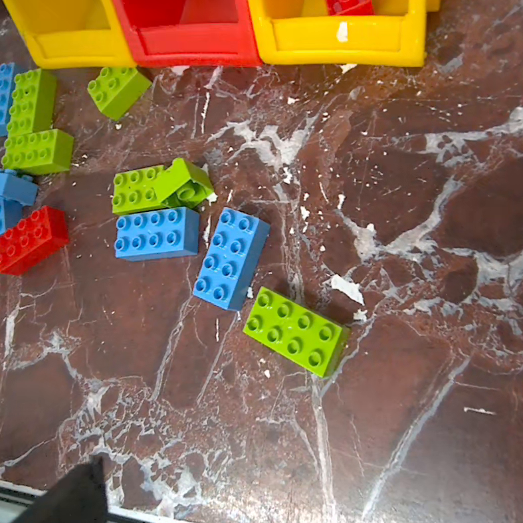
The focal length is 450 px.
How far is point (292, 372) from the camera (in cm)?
30.6
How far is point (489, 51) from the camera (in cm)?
30.6
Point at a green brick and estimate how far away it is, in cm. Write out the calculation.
Pixel: (296, 333)
Edge pixels: (251, 311), (340, 356)
Span in the image = √((340 − 251)² + (356 − 311)²) = 100 px
Actual span ≈ 6.6 cm
Depth = focal length × actual span / span in the image = 450 × 6.6 / 100 = 29.7 cm
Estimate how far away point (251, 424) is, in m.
0.307
